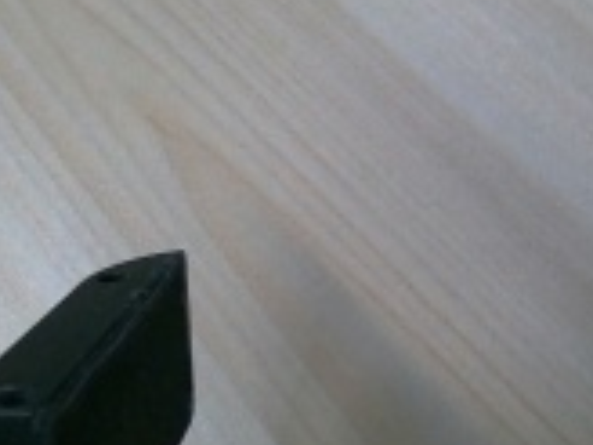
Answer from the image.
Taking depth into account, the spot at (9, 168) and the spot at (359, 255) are 2.6in apart.
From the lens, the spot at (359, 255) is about 5.2in away.
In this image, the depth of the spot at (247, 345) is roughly 5.2in.
